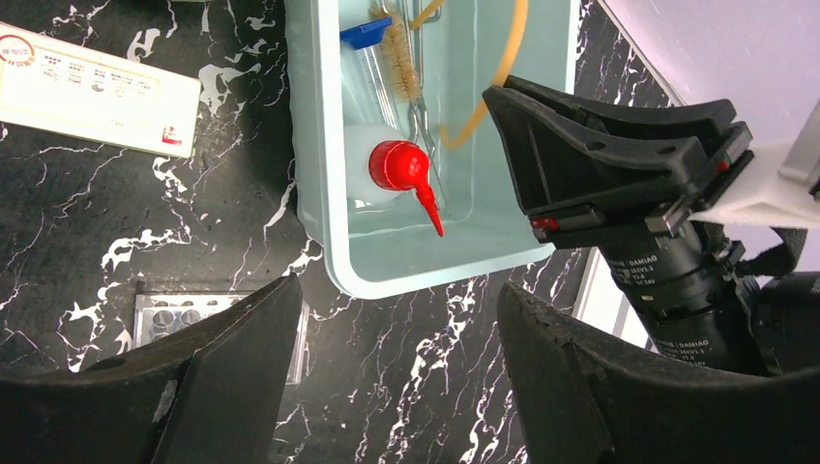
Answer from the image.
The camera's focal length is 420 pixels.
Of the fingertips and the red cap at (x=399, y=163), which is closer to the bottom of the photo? The fingertips.
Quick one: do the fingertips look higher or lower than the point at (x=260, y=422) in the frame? Higher.
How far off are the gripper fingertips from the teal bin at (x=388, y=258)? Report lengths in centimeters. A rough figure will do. Approx. 17 cm.
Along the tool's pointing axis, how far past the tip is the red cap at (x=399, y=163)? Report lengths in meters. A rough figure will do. Approx. 0.12 m.
